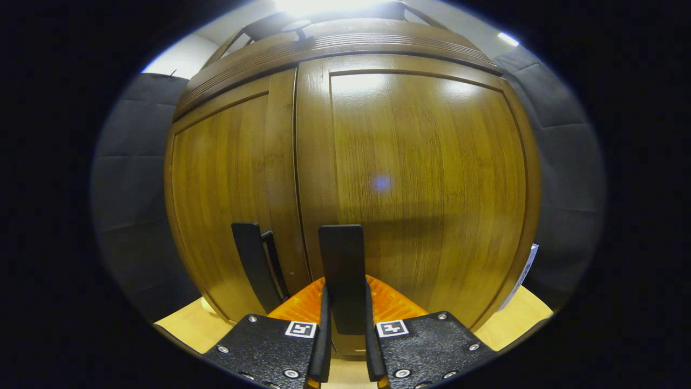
Q: camera to the spot at (267,166) distance pls
(in cm) Answer in a sentence.
A: It's about 14.4 centimeters away.
Q: What's nearer the camera in this picture, the spot at (320,82) or the spot at (238,214)? Tell me briefly.
A: the spot at (320,82)
Q: is the spot at (284,159) further away than 8.5 centimeters from cam
(yes/no)
A: yes
Q: What's the camera depth reading for the spot at (282,76) in cm? Answer in a sentence.
A: I'd estimate 13.6 centimeters.
Q: In this picture, how far from the camera is the spot at (314,136) in cm? Tell me briefly.
A: About 13.7 centimeters.
Q: how far the spot at (282,76) from the spot at (314,136)
(in cm) Tell me briefly.
A: Roughly 10.3 centimeters in a straight line.
